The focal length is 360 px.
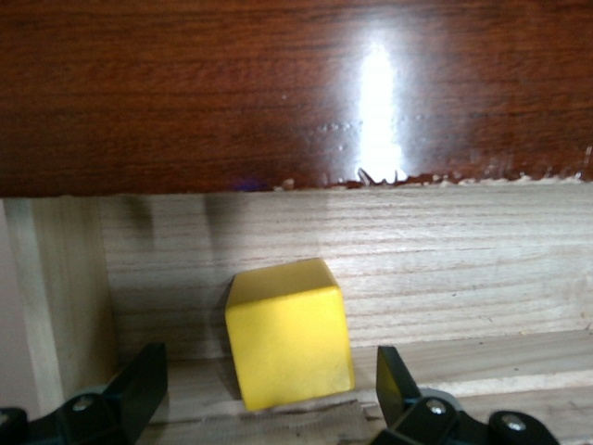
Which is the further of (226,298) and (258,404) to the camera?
(226,298)

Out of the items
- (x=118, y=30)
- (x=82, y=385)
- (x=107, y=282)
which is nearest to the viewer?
(x=118, y=30)

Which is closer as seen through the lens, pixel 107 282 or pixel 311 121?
pixel 311 121

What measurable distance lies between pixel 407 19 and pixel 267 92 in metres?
0.045

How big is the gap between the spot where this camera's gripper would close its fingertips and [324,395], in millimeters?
31

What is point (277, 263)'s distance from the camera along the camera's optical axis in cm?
19.7

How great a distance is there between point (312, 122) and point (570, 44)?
0.080 m

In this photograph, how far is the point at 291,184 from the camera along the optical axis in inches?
4.07

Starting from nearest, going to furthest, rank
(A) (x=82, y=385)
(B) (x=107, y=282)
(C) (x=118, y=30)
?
1. (C) (x=118, y=30)
2. (A) (x=82, y=385)
3. (B) (x=107, y=282)

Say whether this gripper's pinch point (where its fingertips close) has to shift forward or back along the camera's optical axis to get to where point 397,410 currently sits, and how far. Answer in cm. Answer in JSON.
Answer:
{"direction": "back", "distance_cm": 4.6}

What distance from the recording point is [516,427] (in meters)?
0.093

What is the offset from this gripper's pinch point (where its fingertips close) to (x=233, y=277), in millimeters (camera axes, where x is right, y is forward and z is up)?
(-25, 32, 30)

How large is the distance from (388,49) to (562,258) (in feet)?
0.621

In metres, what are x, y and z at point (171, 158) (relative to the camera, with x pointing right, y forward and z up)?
(-0.036, 0.100, 0.018)

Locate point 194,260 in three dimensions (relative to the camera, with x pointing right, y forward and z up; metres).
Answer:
(-0.056, 0.193, -0.020)

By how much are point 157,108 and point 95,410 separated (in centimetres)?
8.9

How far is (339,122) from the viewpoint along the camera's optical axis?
103mm

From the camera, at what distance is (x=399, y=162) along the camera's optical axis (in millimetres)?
106

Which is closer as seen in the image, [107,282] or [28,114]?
[28,114]

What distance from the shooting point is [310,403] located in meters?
0.168

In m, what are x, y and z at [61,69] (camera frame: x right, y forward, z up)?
(-0.064, 0.095, 0.041)

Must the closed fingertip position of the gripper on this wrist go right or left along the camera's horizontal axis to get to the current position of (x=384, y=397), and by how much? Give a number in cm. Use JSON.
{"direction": "right", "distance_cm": 4.3}

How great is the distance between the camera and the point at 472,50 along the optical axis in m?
0.104

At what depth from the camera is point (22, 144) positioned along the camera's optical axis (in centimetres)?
9.7

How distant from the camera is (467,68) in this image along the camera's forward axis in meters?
0.104

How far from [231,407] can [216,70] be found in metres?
0.146

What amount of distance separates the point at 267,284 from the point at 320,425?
0.220 feet
